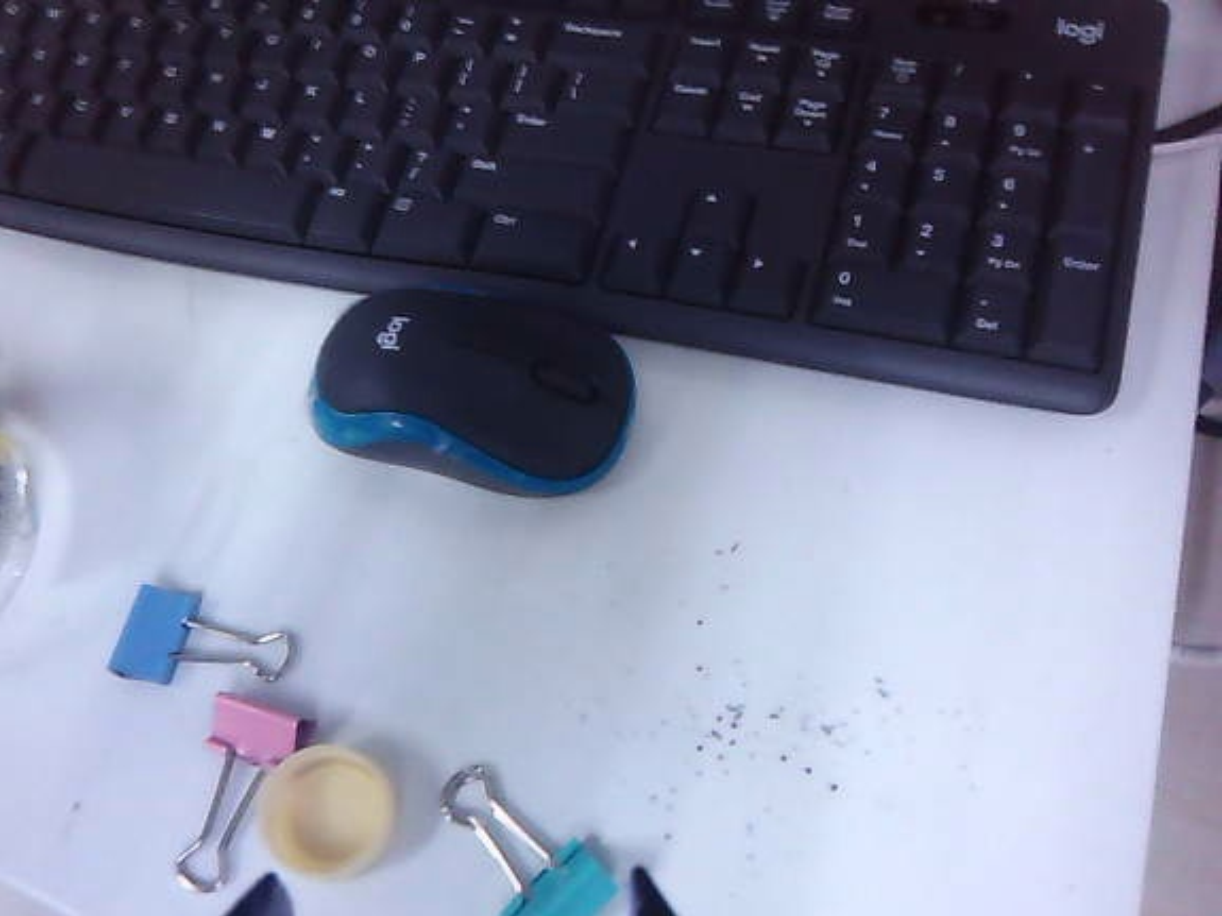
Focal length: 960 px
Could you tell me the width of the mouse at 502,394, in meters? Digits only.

0.053

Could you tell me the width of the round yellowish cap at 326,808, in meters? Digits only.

0.034

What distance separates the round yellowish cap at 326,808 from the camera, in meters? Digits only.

0.249

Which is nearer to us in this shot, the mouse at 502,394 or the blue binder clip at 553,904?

blue binder clip

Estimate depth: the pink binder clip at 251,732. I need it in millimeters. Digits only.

256

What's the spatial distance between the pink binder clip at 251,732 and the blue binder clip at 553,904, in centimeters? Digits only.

9.2

